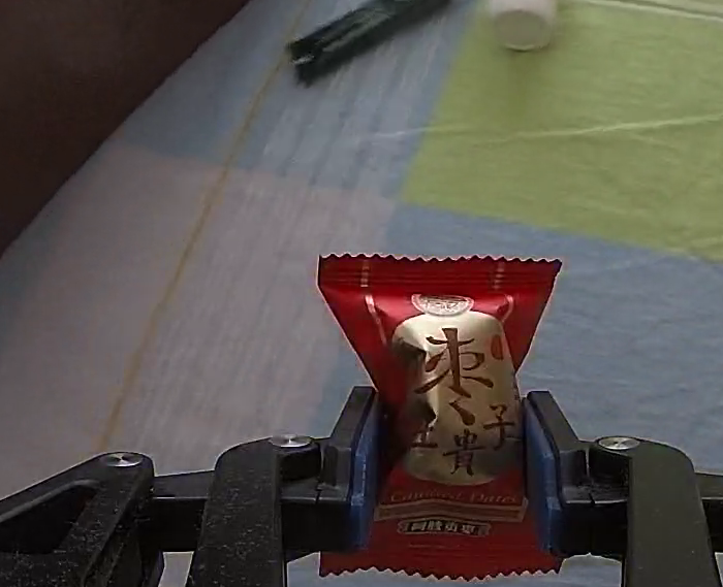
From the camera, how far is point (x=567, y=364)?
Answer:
About 9 inches from the camera.
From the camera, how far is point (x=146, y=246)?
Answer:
About 12 inches from the camera.
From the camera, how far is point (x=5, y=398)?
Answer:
About 12 inches from the camera.
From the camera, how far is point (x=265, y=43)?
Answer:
About 13 inches from the camera.
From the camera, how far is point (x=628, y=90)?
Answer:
About 10 inches from the camera.
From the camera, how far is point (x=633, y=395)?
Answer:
About 9 inches from the camera.
